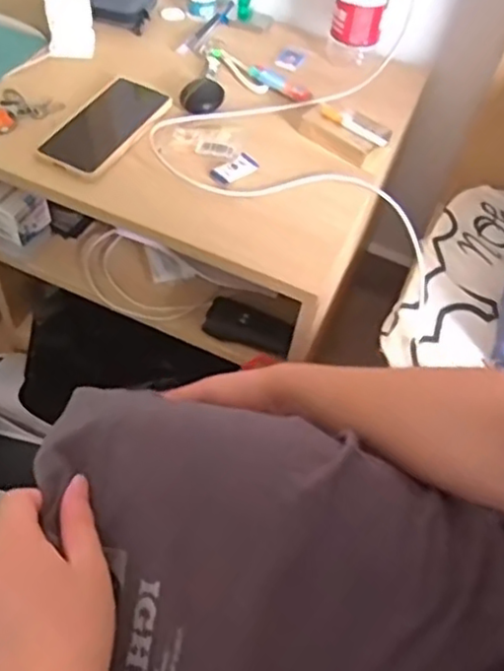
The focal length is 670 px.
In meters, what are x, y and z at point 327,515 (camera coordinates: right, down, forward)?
(0.044, 0.105, 0.402)

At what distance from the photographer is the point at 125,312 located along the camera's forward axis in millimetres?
826

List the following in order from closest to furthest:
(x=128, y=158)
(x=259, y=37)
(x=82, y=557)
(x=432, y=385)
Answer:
(x=82, y=557) → (x=432, y=385) → (x=128, y=158) → (x=259, y=37)

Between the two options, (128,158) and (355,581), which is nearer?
(355,581)

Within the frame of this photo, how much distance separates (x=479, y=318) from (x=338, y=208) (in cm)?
20.1

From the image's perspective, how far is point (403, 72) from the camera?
85.4 cm

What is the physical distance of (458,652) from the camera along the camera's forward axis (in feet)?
1.235

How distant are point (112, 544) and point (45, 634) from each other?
0.064 m

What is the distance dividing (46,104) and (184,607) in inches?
22.84

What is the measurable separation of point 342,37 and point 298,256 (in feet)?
1.063

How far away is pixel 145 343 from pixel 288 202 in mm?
323

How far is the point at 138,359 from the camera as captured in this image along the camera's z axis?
91.1 centimetres

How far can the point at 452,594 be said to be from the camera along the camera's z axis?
1.271ft

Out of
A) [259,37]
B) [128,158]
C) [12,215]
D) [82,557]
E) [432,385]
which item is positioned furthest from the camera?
[259,37]

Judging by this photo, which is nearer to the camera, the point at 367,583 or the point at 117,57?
the point at 367,583

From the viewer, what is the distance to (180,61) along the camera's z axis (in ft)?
2.691

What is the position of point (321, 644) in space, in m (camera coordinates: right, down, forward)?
(0.038, 0.169, 0.381)

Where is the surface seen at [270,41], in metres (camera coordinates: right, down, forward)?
(0.025, -0.390, 0.860)

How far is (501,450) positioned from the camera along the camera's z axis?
398 millimetres

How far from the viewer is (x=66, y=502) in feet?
1.297

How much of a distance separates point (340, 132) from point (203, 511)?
490 millimetres

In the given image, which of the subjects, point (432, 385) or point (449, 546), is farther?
point (432, 385)

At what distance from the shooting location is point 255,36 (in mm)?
863
